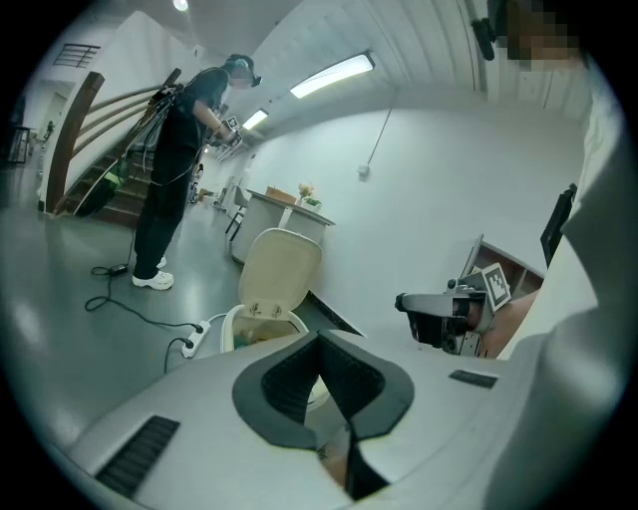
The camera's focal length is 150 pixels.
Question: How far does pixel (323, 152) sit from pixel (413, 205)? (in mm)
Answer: 1380 mm

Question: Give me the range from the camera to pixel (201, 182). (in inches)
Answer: 196 in

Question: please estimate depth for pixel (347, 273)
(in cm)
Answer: 127 cm

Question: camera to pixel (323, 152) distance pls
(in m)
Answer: 1.73 m

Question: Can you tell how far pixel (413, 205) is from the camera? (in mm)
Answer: 991 mm

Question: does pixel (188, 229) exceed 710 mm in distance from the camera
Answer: yes

